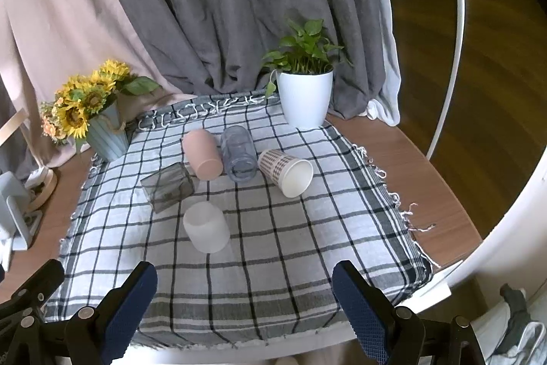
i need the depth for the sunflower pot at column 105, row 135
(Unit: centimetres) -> about 54cm
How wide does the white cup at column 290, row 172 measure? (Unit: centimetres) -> about 6cm
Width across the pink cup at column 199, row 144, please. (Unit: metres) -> about 0.06m
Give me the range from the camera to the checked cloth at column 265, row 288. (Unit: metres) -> about 0.32m
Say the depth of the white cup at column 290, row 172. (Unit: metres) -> about 0.39m
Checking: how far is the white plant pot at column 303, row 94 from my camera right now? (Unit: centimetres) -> about 48cm
